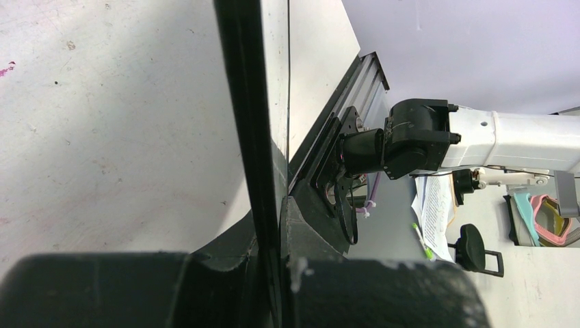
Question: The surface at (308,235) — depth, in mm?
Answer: About 92 millimetres.

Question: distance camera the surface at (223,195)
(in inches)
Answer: About 10.5 inches.

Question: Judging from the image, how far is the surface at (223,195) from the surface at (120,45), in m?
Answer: About 0.140 metres.

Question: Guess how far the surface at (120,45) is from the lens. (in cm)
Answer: About 20.9 centimetres.

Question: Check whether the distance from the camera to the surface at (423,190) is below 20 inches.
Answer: No.

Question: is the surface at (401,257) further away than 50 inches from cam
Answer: No.

